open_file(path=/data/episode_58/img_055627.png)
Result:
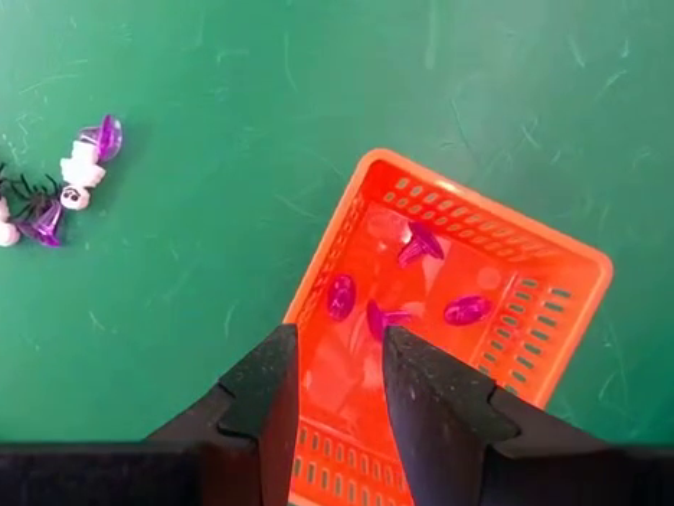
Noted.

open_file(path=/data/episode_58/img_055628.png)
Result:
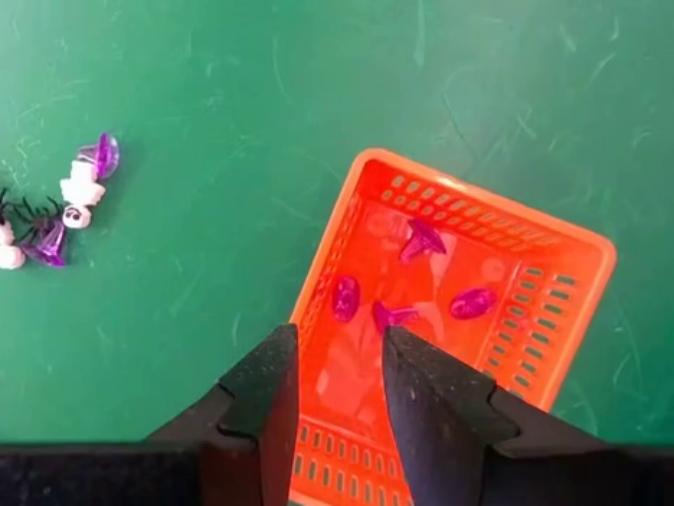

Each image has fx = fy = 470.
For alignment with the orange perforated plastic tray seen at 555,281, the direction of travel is right.
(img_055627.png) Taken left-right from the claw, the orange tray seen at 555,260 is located 10 cm right.
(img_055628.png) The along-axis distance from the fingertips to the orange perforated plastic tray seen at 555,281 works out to 10 cm.
